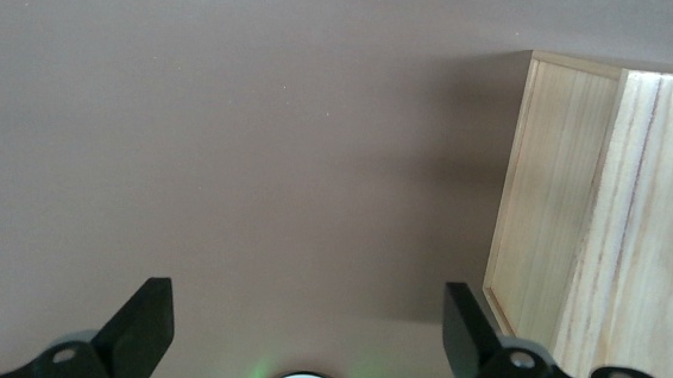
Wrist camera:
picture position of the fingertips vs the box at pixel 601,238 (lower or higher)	lower
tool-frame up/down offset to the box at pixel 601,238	0.054 meters down
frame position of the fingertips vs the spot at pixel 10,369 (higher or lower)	higher
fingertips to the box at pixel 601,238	0.354 meters
